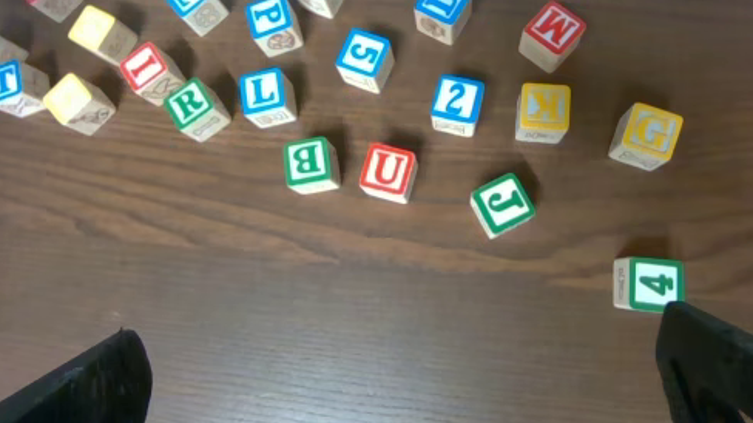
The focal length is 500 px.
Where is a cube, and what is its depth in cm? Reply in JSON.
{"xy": [647, 131], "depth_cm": 30.8}
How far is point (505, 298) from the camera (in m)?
0.327
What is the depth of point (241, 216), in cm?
36.2
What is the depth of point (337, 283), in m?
0.343
